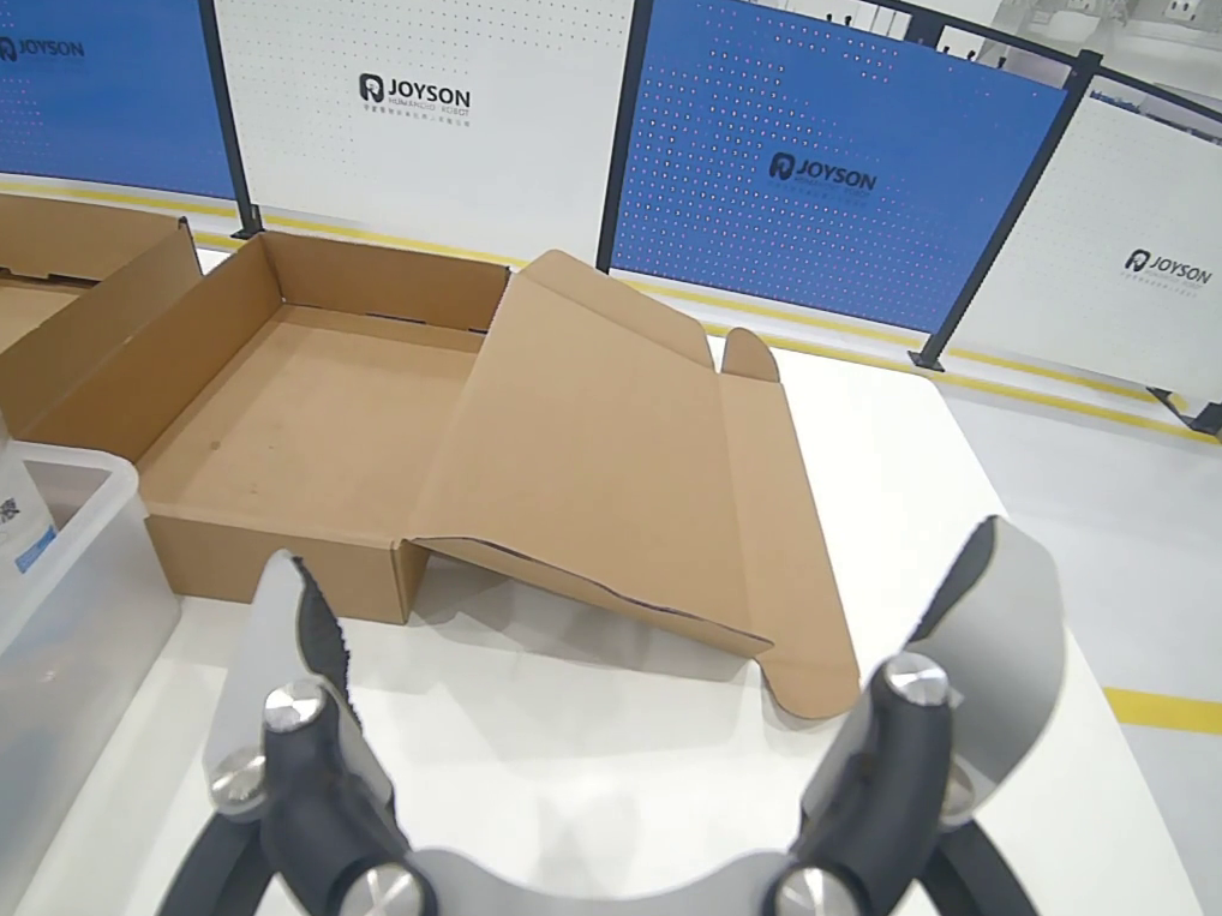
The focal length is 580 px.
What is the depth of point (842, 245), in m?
2.229
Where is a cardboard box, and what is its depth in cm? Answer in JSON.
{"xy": [327, 402], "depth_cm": 42.7}
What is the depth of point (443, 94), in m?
1.989
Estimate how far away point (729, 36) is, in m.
1.796
